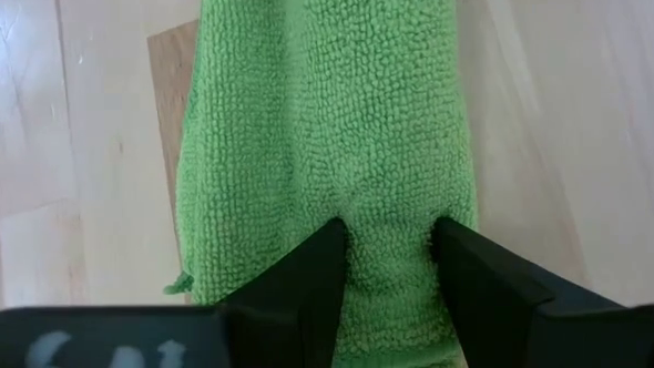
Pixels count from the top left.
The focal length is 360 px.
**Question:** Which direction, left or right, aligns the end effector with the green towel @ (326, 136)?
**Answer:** left

